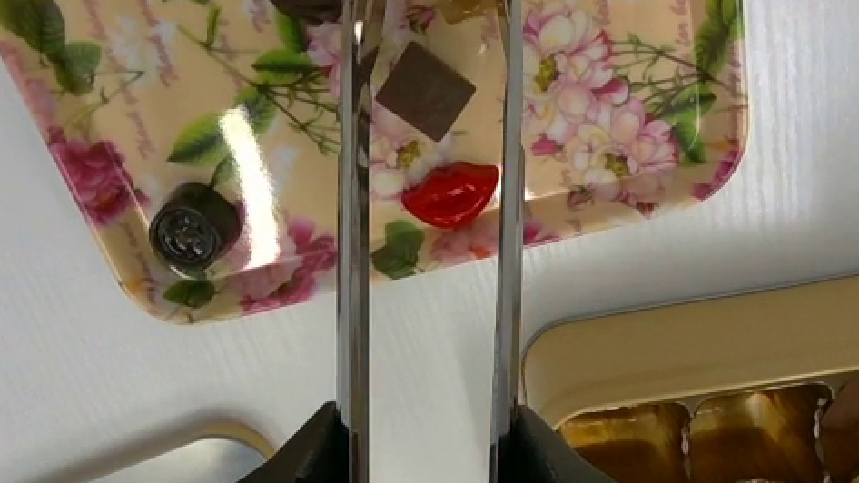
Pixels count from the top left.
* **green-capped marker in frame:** No
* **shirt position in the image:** No shirt visible
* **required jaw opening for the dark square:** 2.3 cm
